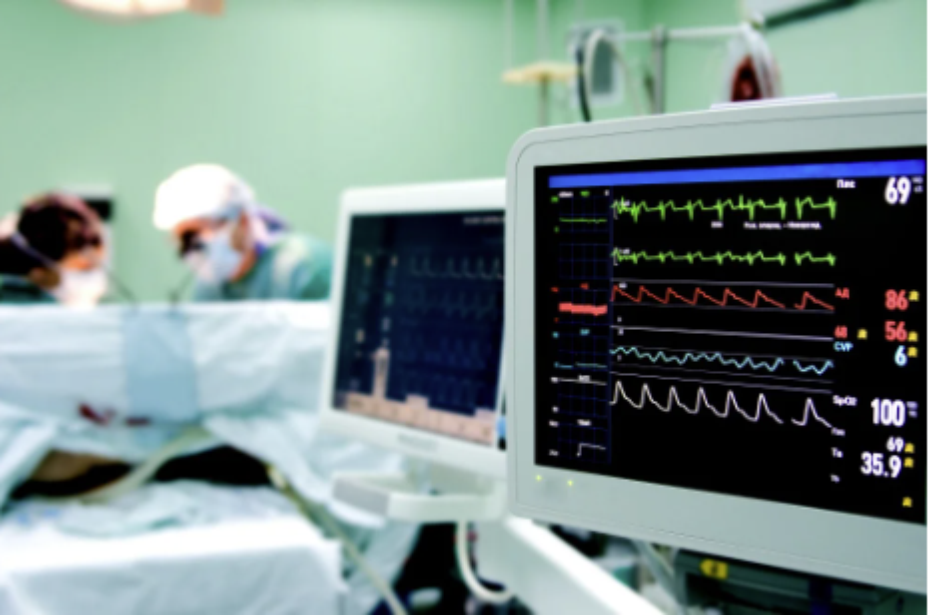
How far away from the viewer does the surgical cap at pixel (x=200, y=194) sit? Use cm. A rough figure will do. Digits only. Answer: 290
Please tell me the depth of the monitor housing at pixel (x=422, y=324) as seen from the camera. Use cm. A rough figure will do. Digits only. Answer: 170
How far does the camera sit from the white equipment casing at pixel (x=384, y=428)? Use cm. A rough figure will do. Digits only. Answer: 172
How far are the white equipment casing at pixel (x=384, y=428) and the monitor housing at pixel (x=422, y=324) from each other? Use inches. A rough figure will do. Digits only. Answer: 6
